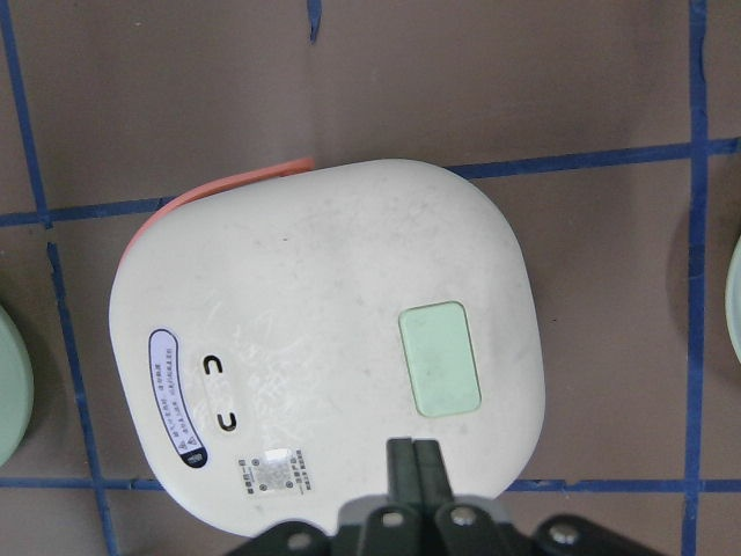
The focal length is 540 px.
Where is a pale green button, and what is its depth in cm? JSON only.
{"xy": [435, 336], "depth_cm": 20.4}
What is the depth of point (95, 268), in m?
0.43
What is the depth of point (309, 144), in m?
0.38
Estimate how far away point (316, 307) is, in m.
0.21
